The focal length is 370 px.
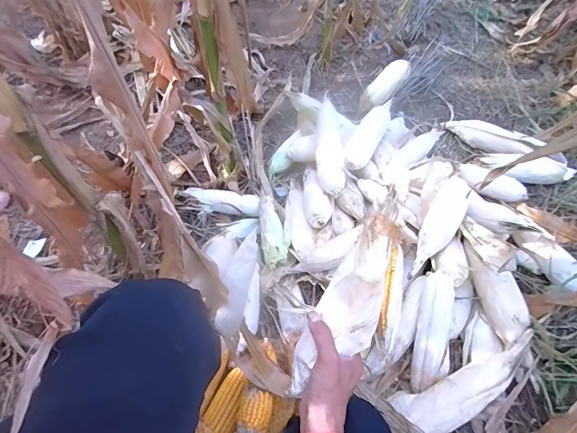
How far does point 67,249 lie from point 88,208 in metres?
0.072

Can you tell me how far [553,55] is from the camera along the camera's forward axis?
119.6 centimetres

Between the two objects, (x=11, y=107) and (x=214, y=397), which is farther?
(x=214, y=397)

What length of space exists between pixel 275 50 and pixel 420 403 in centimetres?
109.8

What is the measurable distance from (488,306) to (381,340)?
21.2 centimetres

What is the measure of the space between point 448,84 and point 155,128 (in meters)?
0.922

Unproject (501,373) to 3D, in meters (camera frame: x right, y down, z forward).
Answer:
(0.346, 0.254, 0.600)

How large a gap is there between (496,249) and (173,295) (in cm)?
57.2

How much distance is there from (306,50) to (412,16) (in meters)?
0.400

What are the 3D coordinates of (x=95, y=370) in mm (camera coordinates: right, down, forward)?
(-180, 144, 346)

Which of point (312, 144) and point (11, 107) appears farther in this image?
point (312, 144)

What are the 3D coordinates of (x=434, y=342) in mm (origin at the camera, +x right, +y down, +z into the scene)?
(261, 225, 661)

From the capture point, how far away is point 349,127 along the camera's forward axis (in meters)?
0.994

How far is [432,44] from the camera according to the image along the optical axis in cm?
125.4

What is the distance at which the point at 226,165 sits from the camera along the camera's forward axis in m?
0.937

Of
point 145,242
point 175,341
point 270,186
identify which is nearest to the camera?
point 175,341

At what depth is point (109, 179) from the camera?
73.7cm

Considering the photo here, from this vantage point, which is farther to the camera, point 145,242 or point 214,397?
point 145,242

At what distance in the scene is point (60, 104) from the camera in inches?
43.88

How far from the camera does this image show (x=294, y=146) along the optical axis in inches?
36.52

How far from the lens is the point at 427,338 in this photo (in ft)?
2.173

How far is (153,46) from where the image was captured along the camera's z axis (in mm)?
548

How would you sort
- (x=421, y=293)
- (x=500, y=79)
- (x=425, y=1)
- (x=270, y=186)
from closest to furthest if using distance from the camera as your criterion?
(x=421, y=293) < (x=270, y=186) < (x=500, y=79) < (x=425, y=1)
